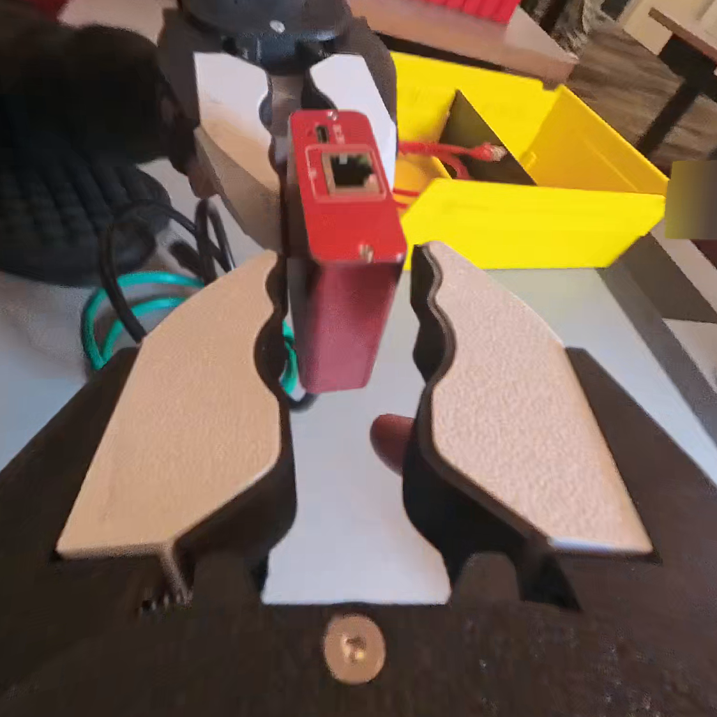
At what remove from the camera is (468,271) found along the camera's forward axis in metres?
0.113

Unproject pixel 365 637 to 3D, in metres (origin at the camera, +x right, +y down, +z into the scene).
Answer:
(0.001, 0.027, 0.056)

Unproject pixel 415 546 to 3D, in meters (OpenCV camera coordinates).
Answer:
(0.031, 0.097, 0.300)

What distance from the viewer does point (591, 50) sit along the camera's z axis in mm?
4012

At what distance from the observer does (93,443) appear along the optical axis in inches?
3.04

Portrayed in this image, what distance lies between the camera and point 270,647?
54mm

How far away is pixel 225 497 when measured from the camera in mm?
71

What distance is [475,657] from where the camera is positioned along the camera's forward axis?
2.12 inches

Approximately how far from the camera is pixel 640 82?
3.844 meters

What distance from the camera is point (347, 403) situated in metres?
0.340

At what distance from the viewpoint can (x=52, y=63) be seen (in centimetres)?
27.4
